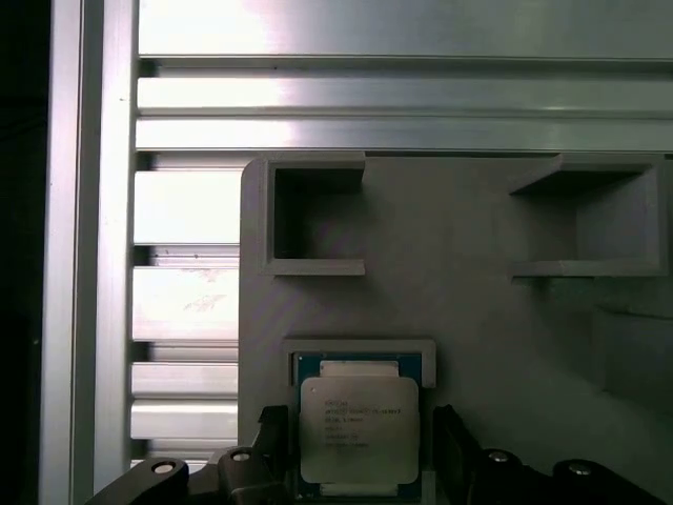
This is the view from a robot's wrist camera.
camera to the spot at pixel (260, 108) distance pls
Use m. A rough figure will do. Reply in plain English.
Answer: Along the camera's viewing axis, the spot at pixel (260, 108) is 0.18 metres out.
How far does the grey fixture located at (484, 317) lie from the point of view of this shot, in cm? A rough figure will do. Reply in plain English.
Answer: From where the picture was taken, the grey fixture located at (484, 317) is about 17 centimetres away.
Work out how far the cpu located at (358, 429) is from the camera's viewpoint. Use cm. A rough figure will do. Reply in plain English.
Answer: In this image, the depth of the cpu located at (358, 429) is roughly 15 centimetres.
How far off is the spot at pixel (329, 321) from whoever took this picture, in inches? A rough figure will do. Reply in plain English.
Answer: From where the picture was taken, the spot at pixel (329, 321) is about 7 inches away.
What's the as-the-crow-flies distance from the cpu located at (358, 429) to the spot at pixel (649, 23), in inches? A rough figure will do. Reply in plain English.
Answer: In the real scene, the cpu located at (358, 429) and the spot at pixel (649, 23) are separated by 8 inches, point to point.
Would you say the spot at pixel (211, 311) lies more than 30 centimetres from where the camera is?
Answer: No.
